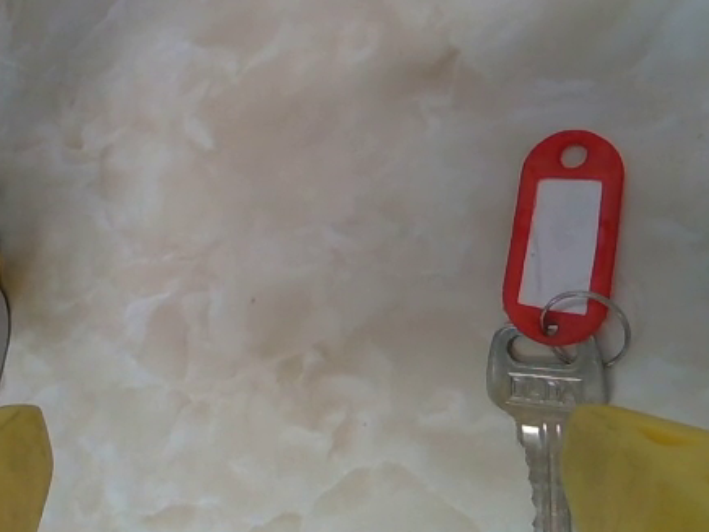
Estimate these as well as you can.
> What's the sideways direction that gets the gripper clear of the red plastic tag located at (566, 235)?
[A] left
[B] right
A
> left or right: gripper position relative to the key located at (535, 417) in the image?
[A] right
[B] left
B
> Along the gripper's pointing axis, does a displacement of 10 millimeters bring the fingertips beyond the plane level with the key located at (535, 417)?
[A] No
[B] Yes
A
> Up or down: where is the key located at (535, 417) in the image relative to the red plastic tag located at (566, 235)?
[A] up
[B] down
B
